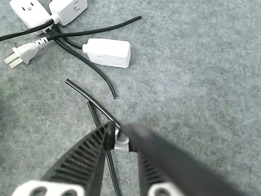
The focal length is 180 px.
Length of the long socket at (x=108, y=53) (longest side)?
58mm
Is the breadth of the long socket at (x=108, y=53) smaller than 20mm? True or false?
false
